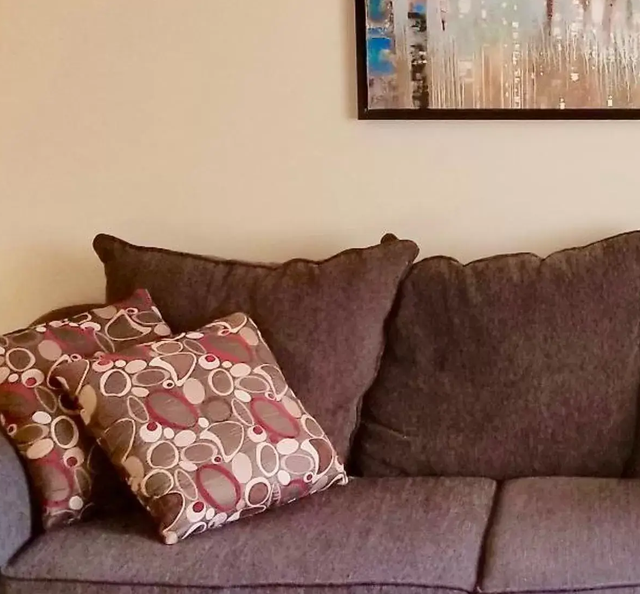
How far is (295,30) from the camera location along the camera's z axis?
11.7 feet

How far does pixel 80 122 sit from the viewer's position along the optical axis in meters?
3.66

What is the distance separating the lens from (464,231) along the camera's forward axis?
359 cm

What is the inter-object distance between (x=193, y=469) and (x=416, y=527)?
1.43ft

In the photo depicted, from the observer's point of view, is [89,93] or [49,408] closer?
[49,408]

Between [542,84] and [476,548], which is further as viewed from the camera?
[542,84]

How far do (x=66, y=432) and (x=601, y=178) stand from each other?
4.40 feet

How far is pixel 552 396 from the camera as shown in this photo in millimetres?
3245

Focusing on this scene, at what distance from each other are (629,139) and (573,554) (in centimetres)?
111

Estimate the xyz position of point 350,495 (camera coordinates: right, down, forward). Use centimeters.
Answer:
(6, 40, 315)

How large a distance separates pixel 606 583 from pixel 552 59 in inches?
51.0

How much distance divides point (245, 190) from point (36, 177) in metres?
0.50

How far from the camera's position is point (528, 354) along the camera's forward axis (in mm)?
3264

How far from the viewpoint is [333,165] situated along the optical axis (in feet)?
11.8

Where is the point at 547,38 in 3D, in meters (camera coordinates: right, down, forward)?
(0.52, -0.60, 3.46)

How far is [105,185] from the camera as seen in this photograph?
3684mm

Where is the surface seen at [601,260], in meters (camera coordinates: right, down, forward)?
(0.61, -0.08, 3.30)

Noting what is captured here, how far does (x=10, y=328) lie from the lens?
379 centimetres

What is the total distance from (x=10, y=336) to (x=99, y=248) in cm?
46

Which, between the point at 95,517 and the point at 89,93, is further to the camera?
the point at 89,93

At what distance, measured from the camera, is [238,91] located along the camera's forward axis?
3597 millimetres
